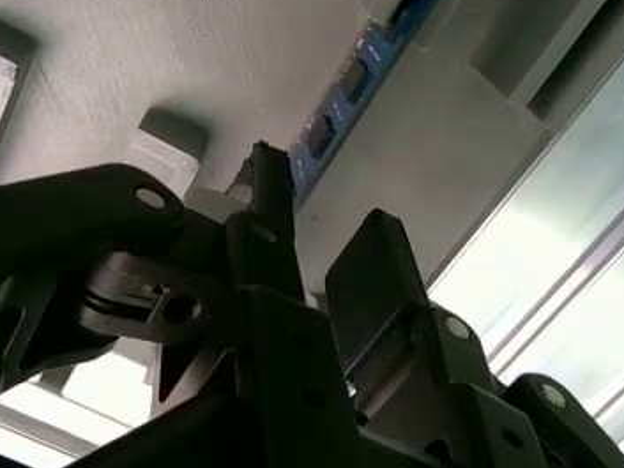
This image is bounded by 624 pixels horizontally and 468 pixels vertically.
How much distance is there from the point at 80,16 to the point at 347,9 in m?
0.063

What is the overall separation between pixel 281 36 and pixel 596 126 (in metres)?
0.086

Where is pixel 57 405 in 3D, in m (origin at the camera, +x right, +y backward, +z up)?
(-0.086, -0.228, -0.058)

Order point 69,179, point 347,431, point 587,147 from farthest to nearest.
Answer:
point 587,147 > point 69,179 > point 347,431

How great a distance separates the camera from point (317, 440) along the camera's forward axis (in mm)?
79

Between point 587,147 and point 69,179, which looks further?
point 587,147

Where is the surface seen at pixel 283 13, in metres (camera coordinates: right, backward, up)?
(-0.007, -0.167, 0.052)

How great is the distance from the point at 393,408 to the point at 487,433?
0.028 meters

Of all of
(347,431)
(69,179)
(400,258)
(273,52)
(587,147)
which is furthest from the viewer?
(587,147)

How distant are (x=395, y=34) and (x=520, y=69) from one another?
0.029m

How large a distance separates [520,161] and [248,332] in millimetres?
120

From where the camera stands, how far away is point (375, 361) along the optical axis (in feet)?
0.424

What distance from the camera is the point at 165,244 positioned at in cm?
11.1

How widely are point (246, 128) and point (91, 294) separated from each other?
0.082 m

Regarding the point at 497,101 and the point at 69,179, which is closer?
the point at 69,179

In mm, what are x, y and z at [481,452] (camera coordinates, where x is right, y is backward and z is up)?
(22, -92, -29)

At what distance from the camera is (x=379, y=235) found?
5.86 inches

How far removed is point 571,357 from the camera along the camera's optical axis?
22.4 centimetres

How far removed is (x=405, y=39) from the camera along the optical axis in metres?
0.146

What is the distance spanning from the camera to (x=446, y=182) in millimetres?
190

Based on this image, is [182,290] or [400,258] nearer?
[182,290]

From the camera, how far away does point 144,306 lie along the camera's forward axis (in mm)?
111

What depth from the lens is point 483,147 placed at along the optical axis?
0.186 m
